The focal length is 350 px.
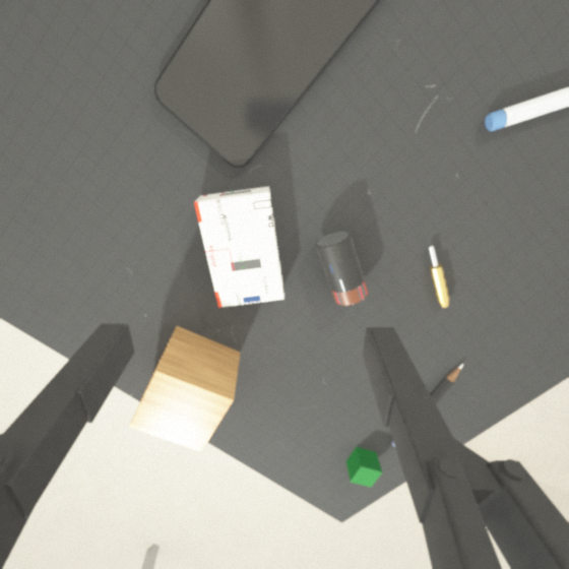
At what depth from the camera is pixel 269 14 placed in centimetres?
20.1

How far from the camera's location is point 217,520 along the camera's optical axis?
1731 millimetres

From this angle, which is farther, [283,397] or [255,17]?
[283,397]

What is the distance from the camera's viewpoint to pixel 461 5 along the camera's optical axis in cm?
20.8

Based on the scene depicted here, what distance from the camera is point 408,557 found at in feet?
6.290

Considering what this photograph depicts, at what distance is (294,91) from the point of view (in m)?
0.217

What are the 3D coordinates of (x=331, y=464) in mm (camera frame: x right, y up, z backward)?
(50, -191, -372)

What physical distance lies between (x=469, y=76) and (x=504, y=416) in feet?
1.016

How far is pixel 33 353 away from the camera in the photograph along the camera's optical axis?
128.6 centimetres

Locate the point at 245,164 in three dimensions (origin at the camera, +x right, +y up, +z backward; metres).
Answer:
(-0.026, 0.081, -0.235)

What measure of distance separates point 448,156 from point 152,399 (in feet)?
0.887

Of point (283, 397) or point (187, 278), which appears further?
point (283, 397)

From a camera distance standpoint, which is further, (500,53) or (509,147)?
(509,147)

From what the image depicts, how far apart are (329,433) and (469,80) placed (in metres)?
0.317

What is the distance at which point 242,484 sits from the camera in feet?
5.326

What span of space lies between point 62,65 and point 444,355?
14.07 inches

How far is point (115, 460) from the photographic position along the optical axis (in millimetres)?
1533
